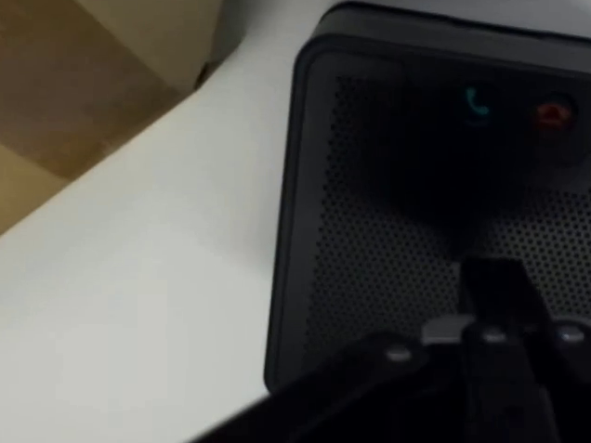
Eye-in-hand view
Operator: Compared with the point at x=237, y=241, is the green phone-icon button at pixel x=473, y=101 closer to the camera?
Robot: Yes
